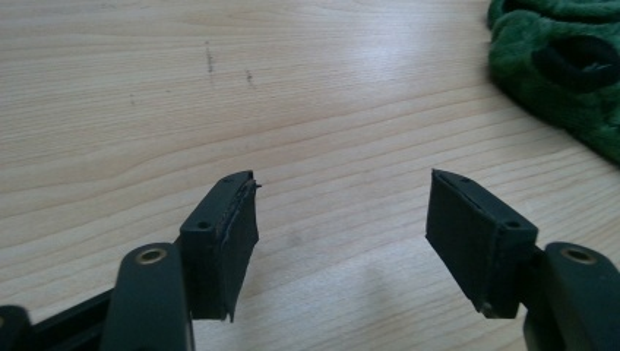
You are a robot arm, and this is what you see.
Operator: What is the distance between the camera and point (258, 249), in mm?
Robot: Looks like 131 mm.
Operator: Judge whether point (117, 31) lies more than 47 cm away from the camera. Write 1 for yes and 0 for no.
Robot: 0
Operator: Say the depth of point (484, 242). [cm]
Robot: Looks like 7.3 cm.
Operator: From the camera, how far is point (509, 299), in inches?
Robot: Estimated at 2.8 in.
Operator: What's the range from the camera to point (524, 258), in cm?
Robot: The camera is 6.9 cm from point (524, 258).
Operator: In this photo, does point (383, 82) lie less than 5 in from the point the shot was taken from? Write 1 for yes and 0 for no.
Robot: 0
